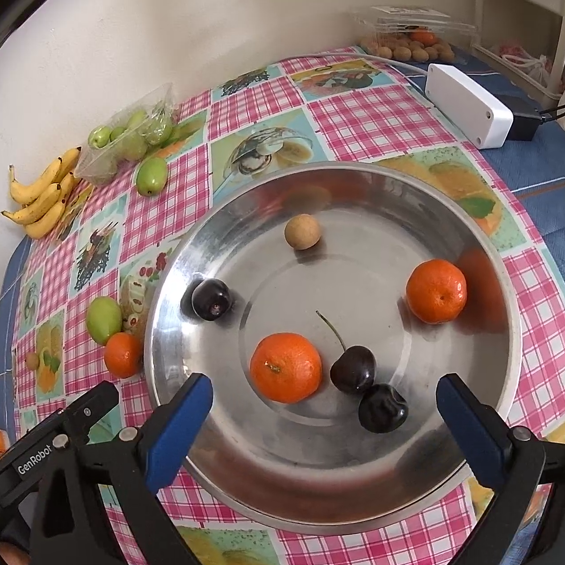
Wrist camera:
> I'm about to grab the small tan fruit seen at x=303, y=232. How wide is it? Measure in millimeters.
25 mm
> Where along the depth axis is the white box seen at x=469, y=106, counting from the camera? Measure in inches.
7.2 in
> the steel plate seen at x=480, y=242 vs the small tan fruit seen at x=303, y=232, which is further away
the small tan fruit
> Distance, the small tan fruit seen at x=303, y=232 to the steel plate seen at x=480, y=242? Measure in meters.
0.113 m
